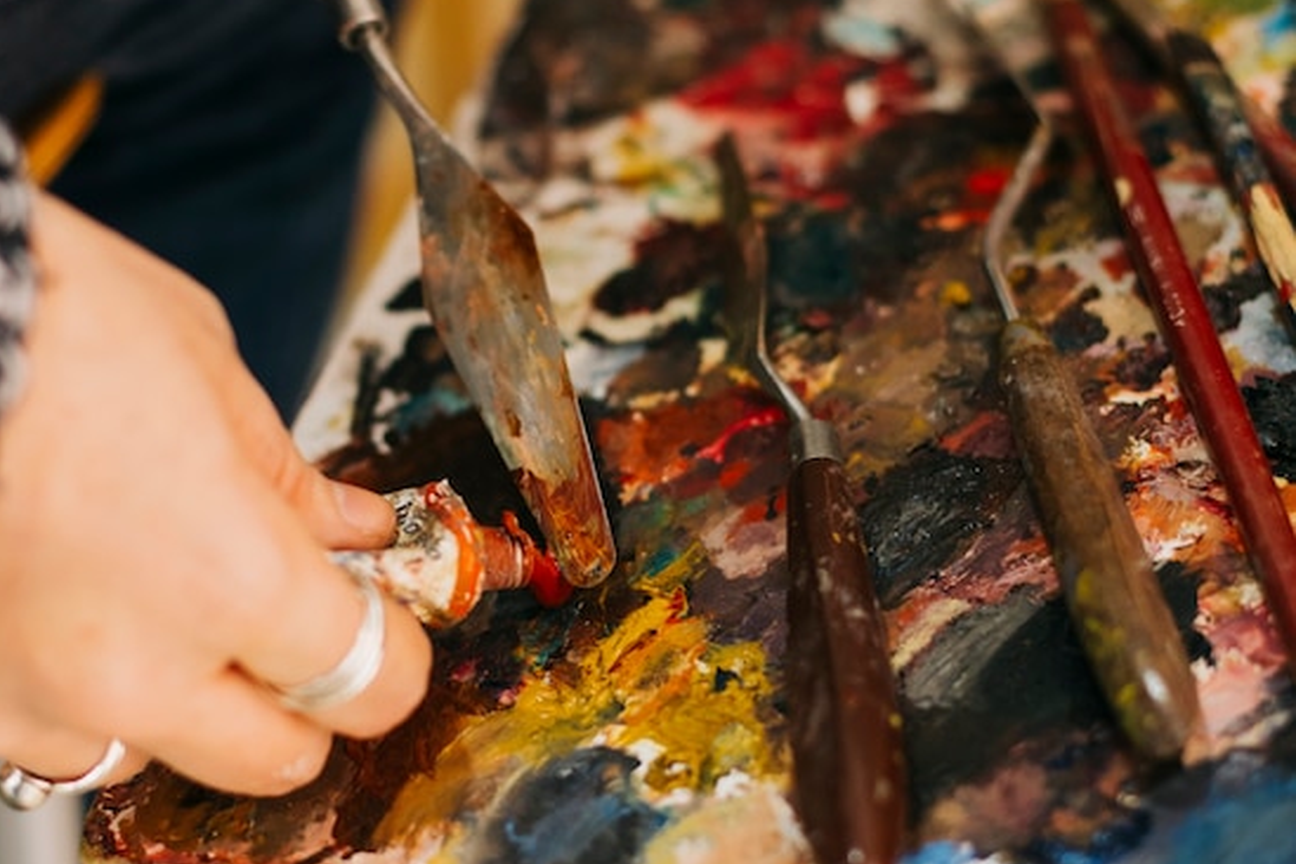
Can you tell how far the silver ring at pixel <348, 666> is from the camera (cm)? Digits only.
39.4

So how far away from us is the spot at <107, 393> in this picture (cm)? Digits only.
37.2

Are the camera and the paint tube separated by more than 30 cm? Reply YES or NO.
YES

